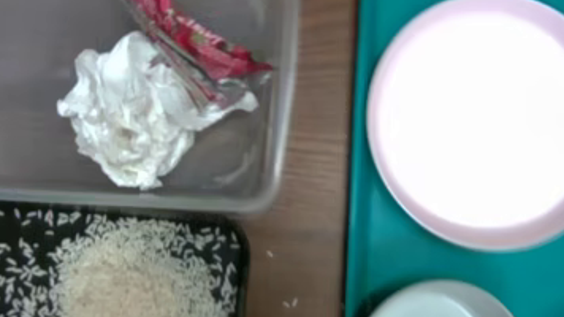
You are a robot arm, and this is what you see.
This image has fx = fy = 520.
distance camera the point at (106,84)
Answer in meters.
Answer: Approx. 0.354 meters.
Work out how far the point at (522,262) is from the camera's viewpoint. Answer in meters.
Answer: Approx. 0.372 meters.
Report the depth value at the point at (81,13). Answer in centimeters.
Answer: Approx. 39.2 centimeters.
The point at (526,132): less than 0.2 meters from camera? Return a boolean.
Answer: False
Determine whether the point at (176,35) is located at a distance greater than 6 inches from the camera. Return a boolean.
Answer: True
